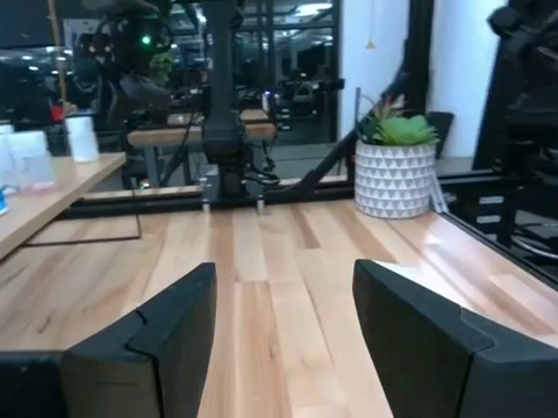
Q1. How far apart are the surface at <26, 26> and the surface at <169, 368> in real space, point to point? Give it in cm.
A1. about 366.6cm

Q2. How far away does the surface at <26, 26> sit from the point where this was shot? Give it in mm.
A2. about 2792mm

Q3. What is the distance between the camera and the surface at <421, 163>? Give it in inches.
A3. about 25.3in

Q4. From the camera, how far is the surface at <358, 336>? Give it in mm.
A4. about 377mm

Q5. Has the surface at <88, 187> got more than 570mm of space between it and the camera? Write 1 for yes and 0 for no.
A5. 0

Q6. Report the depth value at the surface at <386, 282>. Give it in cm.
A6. about 9.0cm

